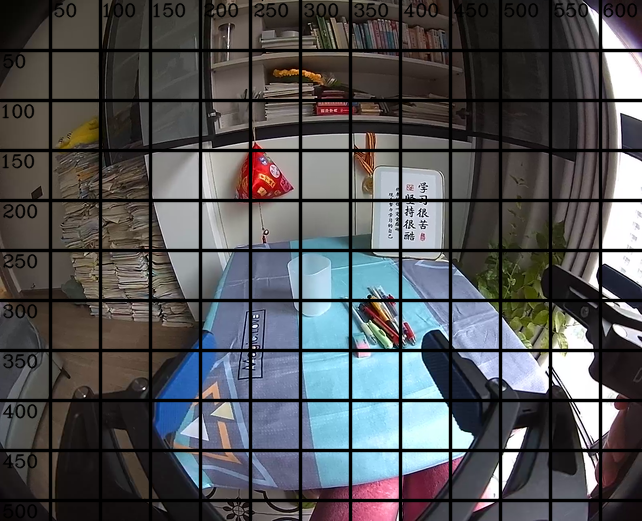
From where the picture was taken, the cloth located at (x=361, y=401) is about 0.291 m away.
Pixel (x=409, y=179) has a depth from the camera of 0.590 m.
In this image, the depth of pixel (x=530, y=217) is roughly 0.619 m.
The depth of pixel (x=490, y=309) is 0.415 m.
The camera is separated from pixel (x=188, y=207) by 0.782 m.
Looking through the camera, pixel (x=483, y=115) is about 0.725 m away.
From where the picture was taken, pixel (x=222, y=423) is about 0.257 m away.
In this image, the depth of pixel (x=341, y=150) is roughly 0.801 m.
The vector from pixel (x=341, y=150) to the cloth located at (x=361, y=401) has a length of 0.772 m.
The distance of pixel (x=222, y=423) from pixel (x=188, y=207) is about 0.753 m.
